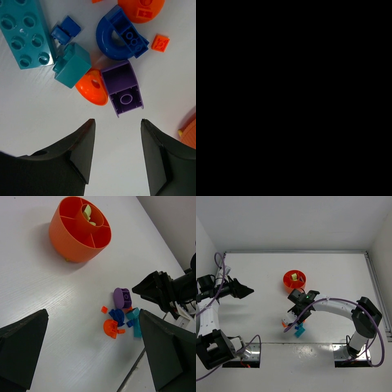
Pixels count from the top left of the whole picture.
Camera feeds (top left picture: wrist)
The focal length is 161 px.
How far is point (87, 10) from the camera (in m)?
0.15
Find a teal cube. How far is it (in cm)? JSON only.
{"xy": [73, 66], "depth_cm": 14.4}
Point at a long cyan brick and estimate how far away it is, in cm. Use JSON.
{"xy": [21, 34], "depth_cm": 12.9}
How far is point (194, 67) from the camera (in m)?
0.21
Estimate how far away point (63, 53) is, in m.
0.16
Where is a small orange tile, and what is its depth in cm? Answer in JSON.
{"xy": [160, 43], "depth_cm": 18.0}
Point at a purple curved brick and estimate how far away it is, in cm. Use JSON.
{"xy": [125, 89], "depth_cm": 16.7}
